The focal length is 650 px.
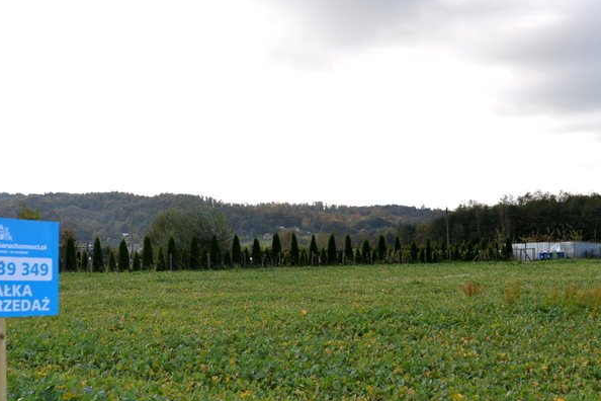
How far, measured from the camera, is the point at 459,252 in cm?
4575

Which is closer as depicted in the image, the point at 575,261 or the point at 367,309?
the point at 367,309

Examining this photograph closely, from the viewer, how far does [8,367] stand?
26.9ft

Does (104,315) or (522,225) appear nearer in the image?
(104,315)

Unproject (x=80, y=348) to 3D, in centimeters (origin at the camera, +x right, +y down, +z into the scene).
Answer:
(-335, 226, 959)

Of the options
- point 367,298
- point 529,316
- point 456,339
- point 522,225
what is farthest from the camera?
point 522,225

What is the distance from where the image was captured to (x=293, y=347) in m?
10.0

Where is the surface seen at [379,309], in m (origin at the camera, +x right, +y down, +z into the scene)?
(1.65, 2.29, 13.72)

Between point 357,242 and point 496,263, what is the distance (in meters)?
35.6

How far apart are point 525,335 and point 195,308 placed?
7448 millimetres

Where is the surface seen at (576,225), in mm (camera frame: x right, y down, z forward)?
(29578, 2831, 73169)

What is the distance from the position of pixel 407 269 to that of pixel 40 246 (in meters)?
31.2

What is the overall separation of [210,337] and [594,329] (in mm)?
6701

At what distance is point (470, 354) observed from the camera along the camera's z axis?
9594mm

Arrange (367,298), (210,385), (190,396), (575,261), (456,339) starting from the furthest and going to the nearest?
(575,261), (367,298), (456,339), (210,385), (190,396)

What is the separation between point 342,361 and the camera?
9.17m

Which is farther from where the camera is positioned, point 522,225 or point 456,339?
point 522,225

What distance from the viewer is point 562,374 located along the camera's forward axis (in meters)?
8.55

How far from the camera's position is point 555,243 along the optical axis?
57.4m

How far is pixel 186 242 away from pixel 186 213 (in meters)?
5.23

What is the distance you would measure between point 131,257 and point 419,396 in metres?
35.0

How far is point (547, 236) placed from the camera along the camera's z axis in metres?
70.6

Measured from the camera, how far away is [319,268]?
36.5m
